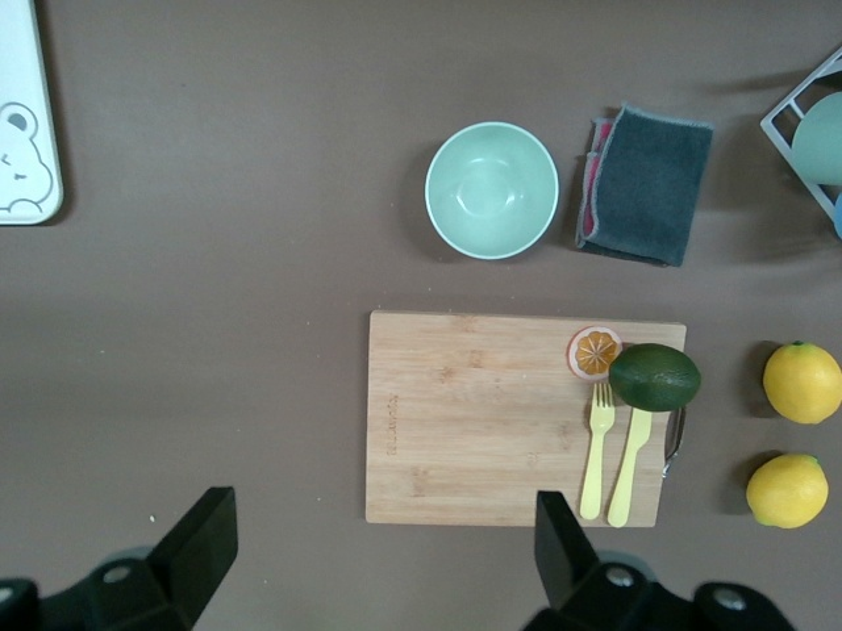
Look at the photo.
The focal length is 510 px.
Operator: Do we move right or left to line up with the avocado seen at x=655, y=376? Answer in a sentence.
Robot: Relative to the end effector, the avocado seen at x=655, y=376 falls on the right.
Operator: how far forward must the claw go to be level with the orange slice seen at x=595, y=354
Use cm. Answer in a sentence.
Robot: Along where the gripper points, the separation between its tips and the orange slice seen at x=595, y=354 is 35.9 centimetres.
Operator: Please report the left/right offset of the orange slice seen at x=595, y=354 from the gripper. Use cm. Answer in a sentence.
Robot: For the fingers to line up with the orange slice seen at x=595, y=354, the hand should shift 19.1 centimetres to the right.
Operator: At what distance from the camera does the yellow fork seen at x=597, y=448 appear, in cm? Answer in a sentence.
Robot: The camera is separated from the yellow fork seen at x=597, y=448 by 54.6 centimetres.
